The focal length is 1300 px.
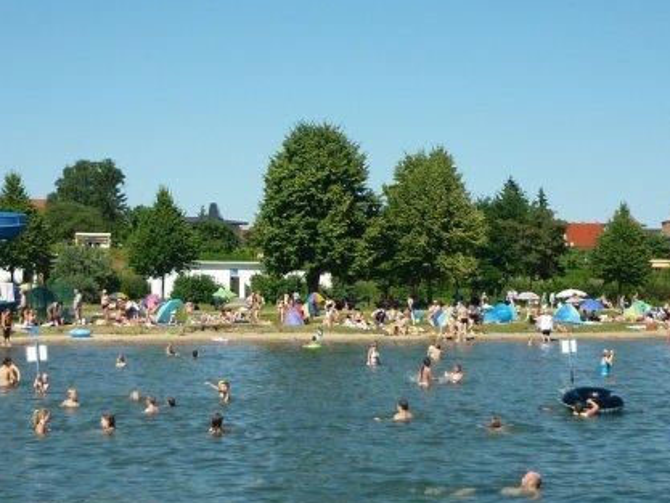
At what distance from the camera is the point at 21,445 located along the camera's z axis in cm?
2940

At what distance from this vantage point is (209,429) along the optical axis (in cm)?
3191

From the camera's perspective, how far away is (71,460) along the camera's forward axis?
2741 centimetres

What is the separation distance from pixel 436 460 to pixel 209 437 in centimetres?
627

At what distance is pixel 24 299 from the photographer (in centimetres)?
7383

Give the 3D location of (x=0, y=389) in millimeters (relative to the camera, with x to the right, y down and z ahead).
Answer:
(-10510, 4351, 40275)

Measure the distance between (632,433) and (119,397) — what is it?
602 inches

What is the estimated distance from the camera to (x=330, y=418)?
34564mm

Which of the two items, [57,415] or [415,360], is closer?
[57,415]

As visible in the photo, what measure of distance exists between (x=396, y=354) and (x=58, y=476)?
33.1m

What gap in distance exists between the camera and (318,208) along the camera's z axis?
7893 cm

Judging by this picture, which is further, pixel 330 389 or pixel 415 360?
pixel 415 360

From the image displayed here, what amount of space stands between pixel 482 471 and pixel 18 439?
11334 millimetres

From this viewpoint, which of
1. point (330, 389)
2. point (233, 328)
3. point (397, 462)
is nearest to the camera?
point (397, 462)

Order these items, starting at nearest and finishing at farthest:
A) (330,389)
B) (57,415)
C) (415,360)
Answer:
(57,415) < (330,389) < (415,360)

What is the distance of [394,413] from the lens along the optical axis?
35.5 meters

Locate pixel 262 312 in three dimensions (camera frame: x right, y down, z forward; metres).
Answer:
(-4.31, 3.65, 76.93)

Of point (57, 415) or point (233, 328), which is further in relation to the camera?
point (233, 328)

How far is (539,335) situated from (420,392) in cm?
2758

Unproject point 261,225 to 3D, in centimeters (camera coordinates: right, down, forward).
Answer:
(-452, -153, 7903)

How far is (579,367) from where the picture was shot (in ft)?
168

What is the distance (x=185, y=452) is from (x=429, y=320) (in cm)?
4411

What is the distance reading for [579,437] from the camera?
31.4 m
